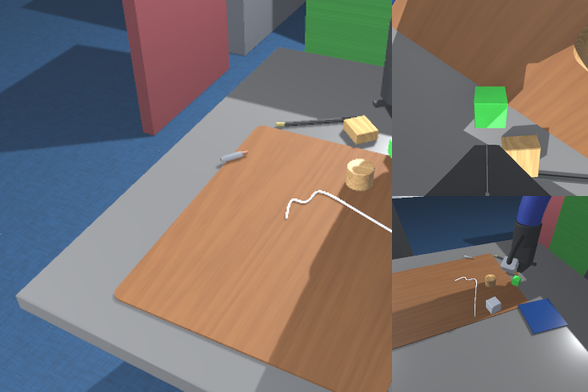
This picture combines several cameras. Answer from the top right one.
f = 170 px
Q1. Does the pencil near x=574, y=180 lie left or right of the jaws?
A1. Horizontally, the pencil near x=574, y=180 is offset from the gripper to the right.

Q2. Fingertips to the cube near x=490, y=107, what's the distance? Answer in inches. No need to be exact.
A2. Straight-line range from the fingertips to the cube near x=490, y=107: 1 in.

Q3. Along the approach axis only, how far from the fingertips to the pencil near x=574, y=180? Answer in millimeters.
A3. The approach depth from the fingertips to the pencil near x=574, y=180 is about 43 mm.

